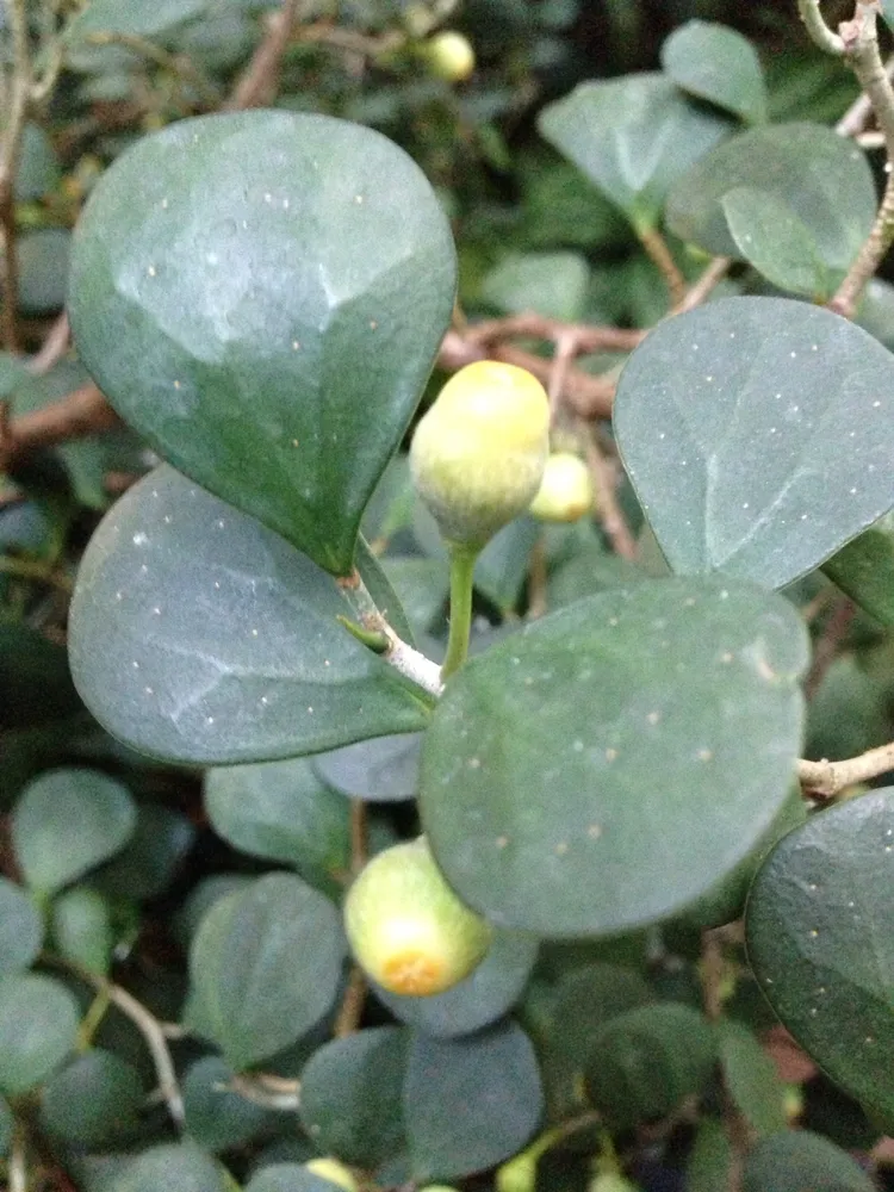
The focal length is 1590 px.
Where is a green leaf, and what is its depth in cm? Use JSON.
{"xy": [266, 311], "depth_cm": 10.5}
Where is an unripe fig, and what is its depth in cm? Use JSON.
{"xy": [482, 451], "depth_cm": 10.5}
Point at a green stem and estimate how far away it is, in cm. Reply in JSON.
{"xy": [459, 608], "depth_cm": 11.2}
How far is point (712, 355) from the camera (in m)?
0.118
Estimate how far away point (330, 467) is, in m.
0.110
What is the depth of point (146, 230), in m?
0.106
